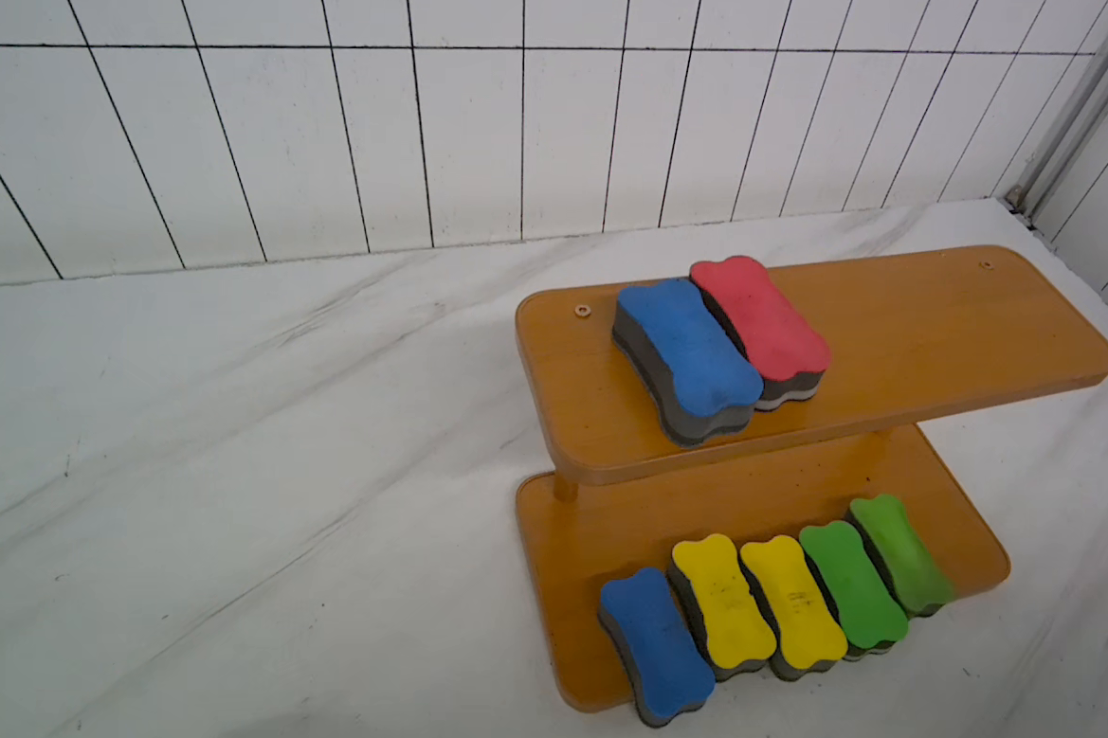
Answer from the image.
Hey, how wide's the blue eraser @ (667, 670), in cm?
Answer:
I'd say 3.6 cm.
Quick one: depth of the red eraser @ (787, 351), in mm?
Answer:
259 mm, roughly.
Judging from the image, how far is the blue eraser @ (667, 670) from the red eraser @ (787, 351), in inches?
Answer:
It comes to 6.0 in.
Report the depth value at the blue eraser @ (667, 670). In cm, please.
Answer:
I'd say 30.7 cm.
